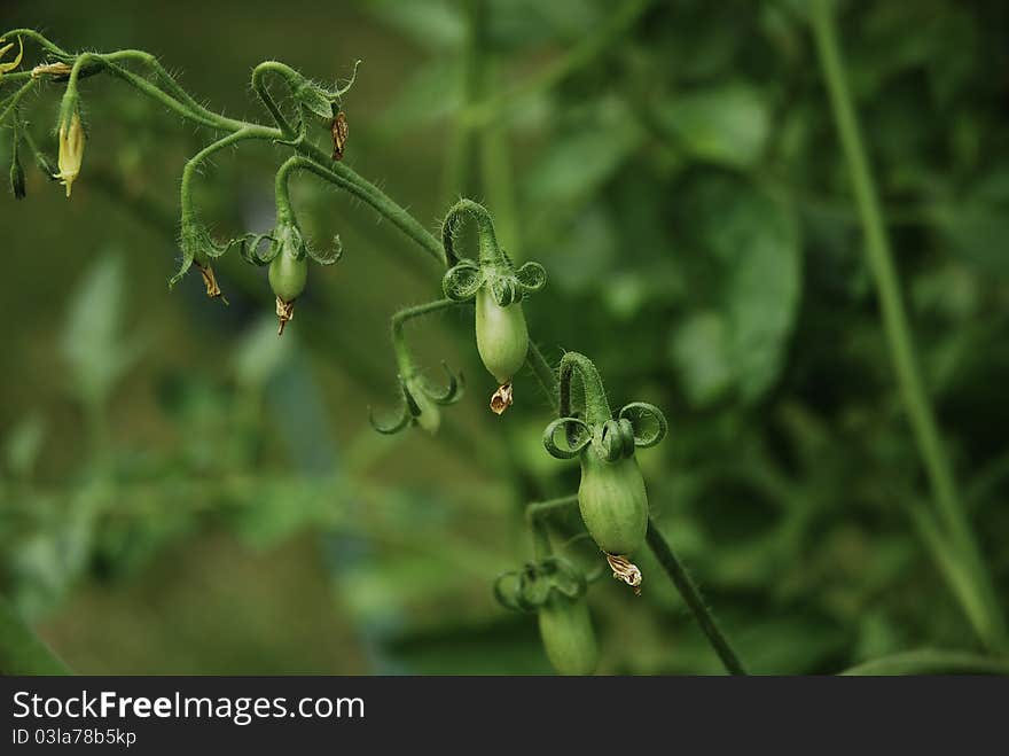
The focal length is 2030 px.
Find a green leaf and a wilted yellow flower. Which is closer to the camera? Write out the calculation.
Green leaf: pixel (740, 291), depth ~ 39.5 cm
Wilted yellow flower: pixel (70, 150), depth ~ 26.3 cm
Depths: 26.3 < 39.5
Closer: wilted yellow flower
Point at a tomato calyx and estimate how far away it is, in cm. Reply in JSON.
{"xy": [421, 402], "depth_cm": 29.0}
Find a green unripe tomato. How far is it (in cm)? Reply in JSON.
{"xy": [613, 503], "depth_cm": 26.1}
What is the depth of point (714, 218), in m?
0.41
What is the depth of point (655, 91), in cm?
46.2
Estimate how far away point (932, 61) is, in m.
0.43
